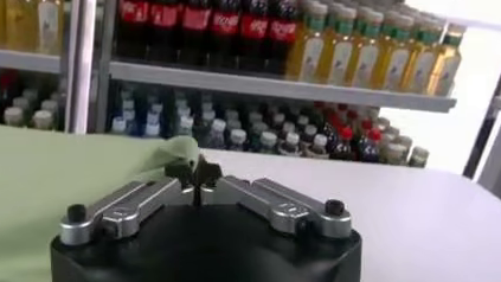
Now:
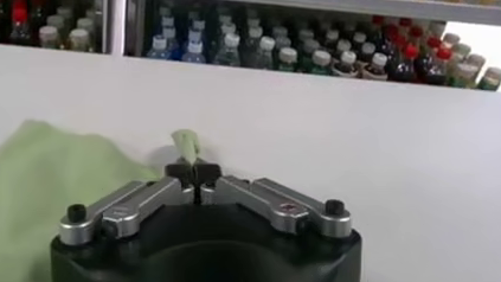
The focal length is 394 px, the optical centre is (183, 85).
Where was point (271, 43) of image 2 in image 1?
[223, 125]
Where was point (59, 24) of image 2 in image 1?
[25, 105]
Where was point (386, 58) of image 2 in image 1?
[326, 139]
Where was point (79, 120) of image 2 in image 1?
[40, 185]
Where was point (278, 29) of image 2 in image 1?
[230, 112]
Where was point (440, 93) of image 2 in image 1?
[342, 164]
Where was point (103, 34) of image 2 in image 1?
[67, 114]
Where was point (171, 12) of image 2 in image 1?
[131, 95]
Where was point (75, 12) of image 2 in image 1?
[40, 94]
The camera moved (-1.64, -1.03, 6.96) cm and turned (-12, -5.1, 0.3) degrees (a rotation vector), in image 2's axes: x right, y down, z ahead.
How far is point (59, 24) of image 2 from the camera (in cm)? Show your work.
Same point in image 1: (25, 105)
Lens distortion: small
Without the rotation = (25, 105) rotated by (12, 5.1, -0.3) degrees = (63, 23)
Disparity in x = 63 - 59 = 4 px, too small to triangulate
Depth by eye ~ 94.0 cm
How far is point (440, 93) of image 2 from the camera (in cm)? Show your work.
Same point in image 1: (342, 164)
Lens distortion: small
Without the rotation = (342, 164) rotated by (12, 5.1, -0.3) degrees = (381, 81)
Disparity in x = 381 - 440 = -59 px
Pixels from centre = 381 - 183 = 198 px
Depth = (focal length * move right - pixels from centre * move ahead) / disparity = (394 * (-1.64) - 198 * 6.96) / (-59) = (-646.16 - 1378.08) / (-59) = -2024.24 / (-59) = 34.3 cm
